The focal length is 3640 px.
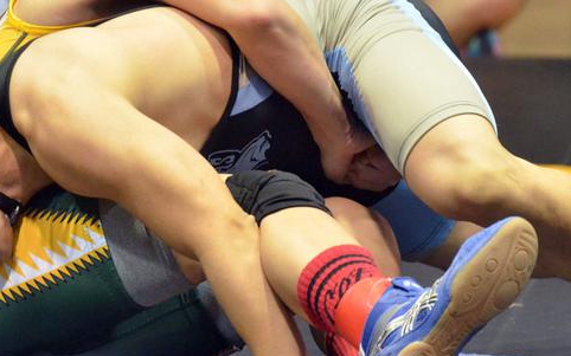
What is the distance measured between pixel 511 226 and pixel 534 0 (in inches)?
419

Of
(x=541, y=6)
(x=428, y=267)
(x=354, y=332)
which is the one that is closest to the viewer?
(x=354, y=332)

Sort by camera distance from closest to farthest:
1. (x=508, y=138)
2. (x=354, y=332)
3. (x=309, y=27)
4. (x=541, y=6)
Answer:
(x=354, y=332)
(x=309, y=27)
(x=508, y=138)
(x=541, y=6)

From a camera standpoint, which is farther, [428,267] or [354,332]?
[428,267]

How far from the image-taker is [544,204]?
16.4ft

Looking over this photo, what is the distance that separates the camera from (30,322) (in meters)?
4.94

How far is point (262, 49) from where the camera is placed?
198 inches

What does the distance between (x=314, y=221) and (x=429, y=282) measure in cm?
197

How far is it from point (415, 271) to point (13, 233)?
6.19 ft

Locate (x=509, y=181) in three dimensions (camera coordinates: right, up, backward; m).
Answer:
(0.30, 0.00, -4.94)

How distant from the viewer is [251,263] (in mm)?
4564

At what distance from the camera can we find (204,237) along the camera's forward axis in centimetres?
454

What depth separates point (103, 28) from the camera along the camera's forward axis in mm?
4966

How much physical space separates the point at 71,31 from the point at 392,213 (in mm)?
914

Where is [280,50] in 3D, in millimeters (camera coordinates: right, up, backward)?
(-7, 178, -5053)

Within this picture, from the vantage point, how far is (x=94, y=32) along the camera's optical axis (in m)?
4.90

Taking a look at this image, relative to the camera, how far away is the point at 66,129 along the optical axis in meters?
4.60

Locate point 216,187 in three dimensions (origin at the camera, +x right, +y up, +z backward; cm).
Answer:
(-9, -1, -457)

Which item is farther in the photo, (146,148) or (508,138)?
(508,138)

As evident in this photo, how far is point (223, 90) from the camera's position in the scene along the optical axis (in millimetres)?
5155

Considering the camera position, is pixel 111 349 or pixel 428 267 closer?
pixel 111 349

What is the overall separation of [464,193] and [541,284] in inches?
67.3

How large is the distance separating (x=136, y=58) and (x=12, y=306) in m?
0.38
